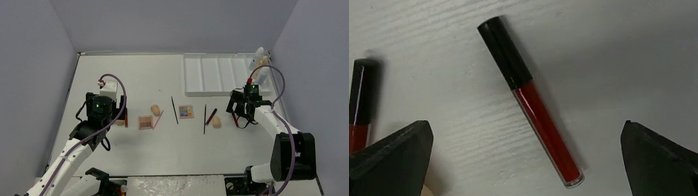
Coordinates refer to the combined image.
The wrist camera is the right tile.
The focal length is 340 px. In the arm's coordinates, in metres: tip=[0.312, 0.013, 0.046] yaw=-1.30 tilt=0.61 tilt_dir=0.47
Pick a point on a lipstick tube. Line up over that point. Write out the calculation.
Lipstick tube: pixel (530, 101)
Spot straight below the gripper: (534, 103)
Error right in the picture ≈ -0.002 m
Error up in the picture ≈ 0.001 m
Picture right, in the arm's axes = (cos(yaw), sin(yaw)) = (cos(-1.30), sin(-1.30)) = (0.267, -0.964)
Picture up, in the arm's axes = (-sin(yaw), cos(yaw)) = (0.964, 0.267)
Move = error right · picture right + error up · picture up = -0.002 · (0.267, -0.964) + 0.001 · (0.964, 0.267) = (0.000, 0.002) m
Goal = tip + move = (0.312, 0.013) + (0.000, 0.002) = (0.312, 0.015) m
Distance to move = √(0.000² + 0.002²) = 0.002 m
Lined up before the move (within 0.02 m)? 0.002 < 0.02, so yes
